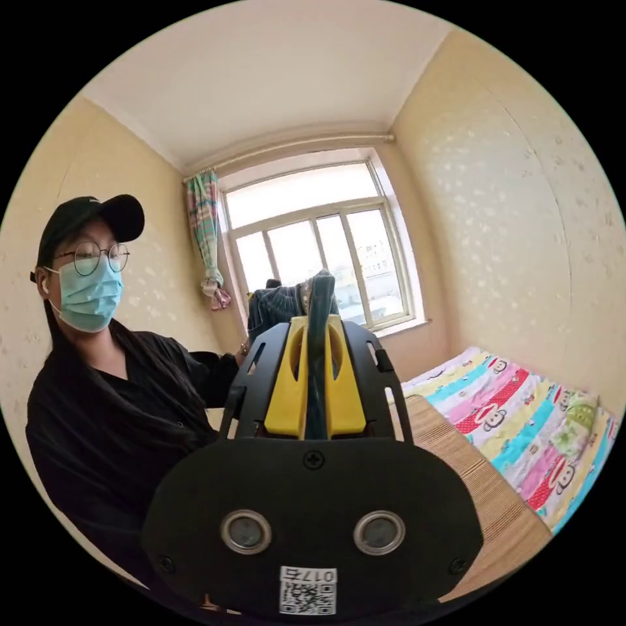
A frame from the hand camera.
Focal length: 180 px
Q1. In this picture, how far from the camera is the curtain (feet)?
A1. 5.0 ft

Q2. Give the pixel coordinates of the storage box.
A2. I can't tell, because I don't see any storage box.

